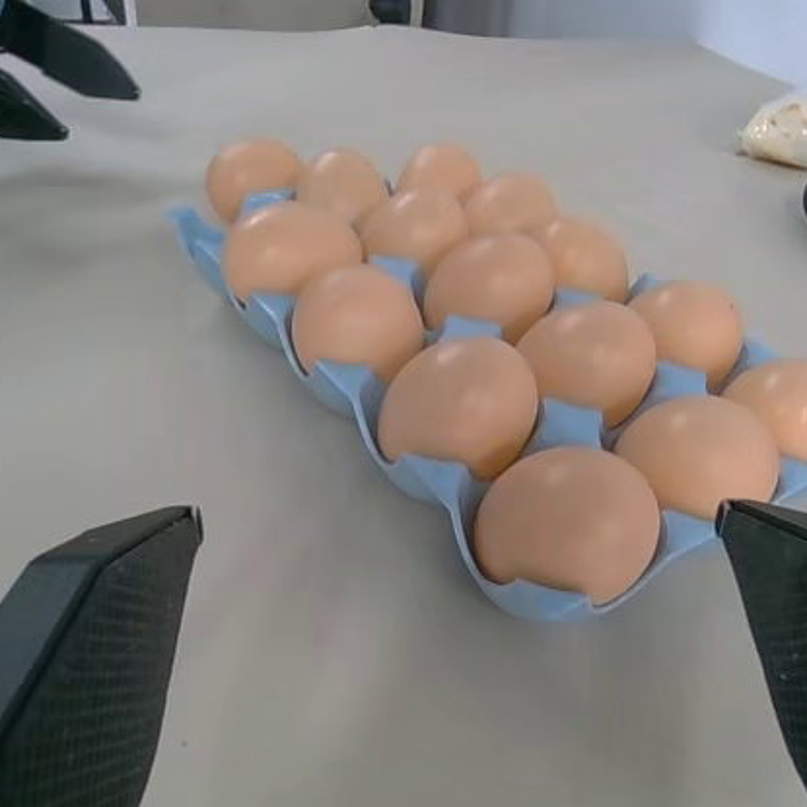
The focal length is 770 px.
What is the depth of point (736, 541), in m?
0.103
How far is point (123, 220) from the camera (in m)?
0.352
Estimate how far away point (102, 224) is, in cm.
34.9
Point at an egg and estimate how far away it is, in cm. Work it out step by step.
Location: (568, 520)
Edges: (482, 501), (657, 539)
Size in the image = sqrt((657 - 482)^2 + (539 - 501)^2) = 179 px
Physical size ≈ 4.2 cm
Distance from the camera = focal length * physical size / size in the image = 770 * 4.2 / 179 = 18.1 cm
